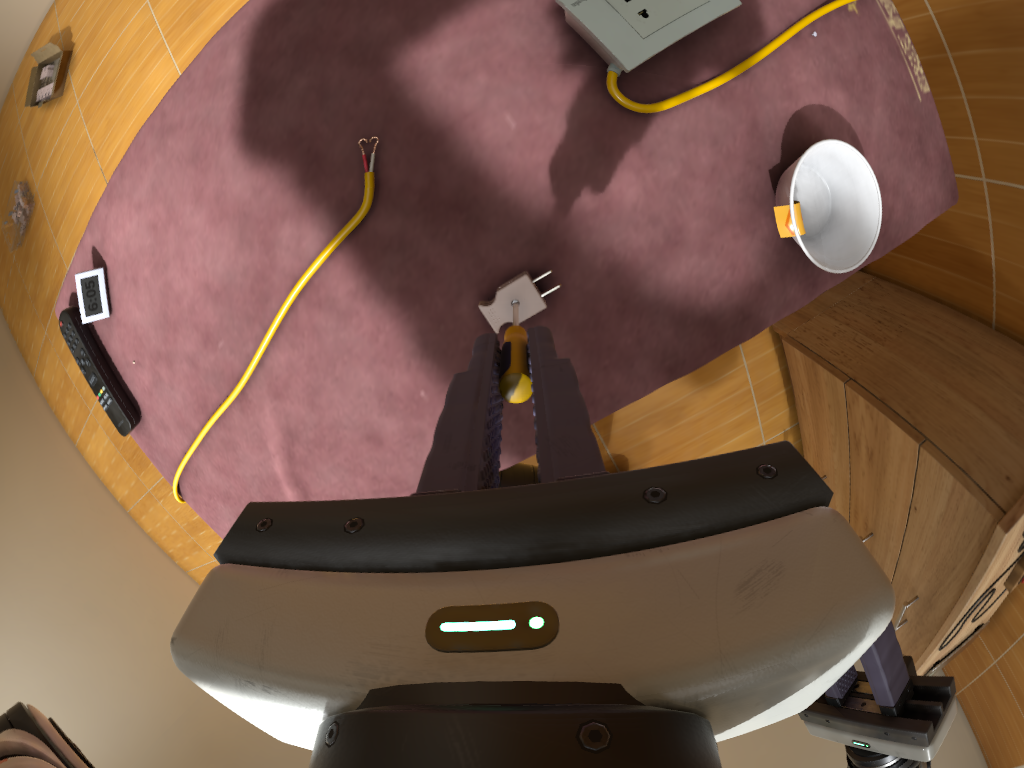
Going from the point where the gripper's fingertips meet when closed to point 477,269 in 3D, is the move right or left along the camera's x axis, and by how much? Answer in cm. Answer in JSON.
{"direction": "left", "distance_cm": 2.8}

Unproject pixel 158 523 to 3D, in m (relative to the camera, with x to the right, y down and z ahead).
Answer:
(-1.533, 0.605, 1.233)

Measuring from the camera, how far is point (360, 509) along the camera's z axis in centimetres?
7.9

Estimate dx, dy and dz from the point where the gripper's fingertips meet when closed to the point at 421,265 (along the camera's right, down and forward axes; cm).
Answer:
(-7.2, -7.5, 9.3)

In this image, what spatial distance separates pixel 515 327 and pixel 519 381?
0.063 m

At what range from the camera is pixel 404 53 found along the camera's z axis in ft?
0.745

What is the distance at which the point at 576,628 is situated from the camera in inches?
1.90

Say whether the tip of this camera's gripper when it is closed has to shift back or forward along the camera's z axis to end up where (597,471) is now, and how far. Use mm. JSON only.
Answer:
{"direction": "back", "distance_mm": 112}

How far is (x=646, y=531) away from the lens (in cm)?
6.3

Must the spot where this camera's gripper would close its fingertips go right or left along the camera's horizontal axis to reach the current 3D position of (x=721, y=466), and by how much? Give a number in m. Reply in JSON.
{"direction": "right", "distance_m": 0.040}

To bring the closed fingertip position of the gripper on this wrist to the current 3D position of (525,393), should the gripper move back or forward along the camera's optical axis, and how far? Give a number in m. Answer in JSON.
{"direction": "back", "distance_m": 0.035}

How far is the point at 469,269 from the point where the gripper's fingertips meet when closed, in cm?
12.3

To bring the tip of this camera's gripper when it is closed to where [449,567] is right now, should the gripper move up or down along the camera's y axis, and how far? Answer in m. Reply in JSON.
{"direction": "down", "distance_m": 0.047}

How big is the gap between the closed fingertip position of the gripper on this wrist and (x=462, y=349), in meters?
0.131

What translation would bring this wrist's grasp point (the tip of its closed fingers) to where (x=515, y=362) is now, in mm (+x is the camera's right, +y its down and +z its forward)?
(0, 7, -29)

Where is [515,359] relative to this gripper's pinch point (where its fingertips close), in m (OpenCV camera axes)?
(0.000, 0.005, -0.026)

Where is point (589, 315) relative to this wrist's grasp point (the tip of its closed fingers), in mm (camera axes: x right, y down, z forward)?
(59, -38, 109)

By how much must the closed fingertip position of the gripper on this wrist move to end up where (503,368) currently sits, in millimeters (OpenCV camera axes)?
(-6, 10, -30)
